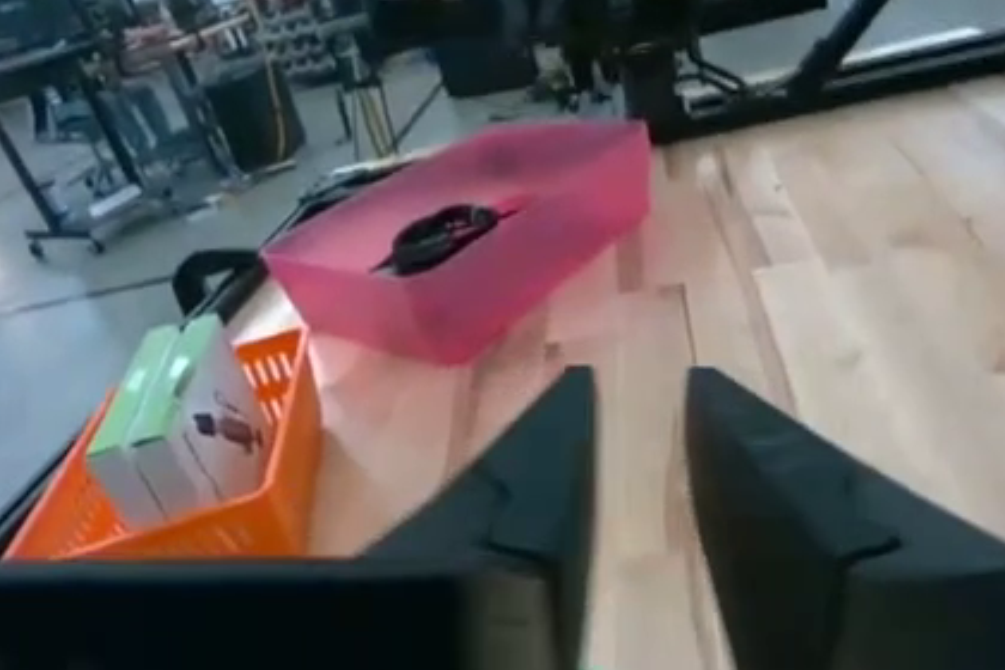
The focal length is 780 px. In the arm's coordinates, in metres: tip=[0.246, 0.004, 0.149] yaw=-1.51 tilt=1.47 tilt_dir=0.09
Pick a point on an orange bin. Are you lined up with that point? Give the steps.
Orange bin: at (288, 460)
Spot straight below the gripper: below the picture
Error right in the picture ≈ -0.174 m
Error up in the picture ≈ 0.182 m
Picture right, in the arm's axes = (cos(yaw), sin(yaw)) = (cos(-1.51), sin(-1.51)) = (0.061, -0.998)
Picture up, in the arm's axes = (-sin(yaw), cos(yaw)) = (0.998, 0.061)
Move = error right × picture right + error up × picture up = -0.174 × (0.061, -0.998) + 0.182 × (0.998, 0.061) = (0.171, 0.185) m
New position = tip + move = (0.246, 0.004) + (0.171, 0.185) = (0.417, 0.189) m
Distance to move = √(0.171² + 0.185²) = 0.252 m
Lined up (within 0.02 m)? 0.252 ≥ 0.02, so no
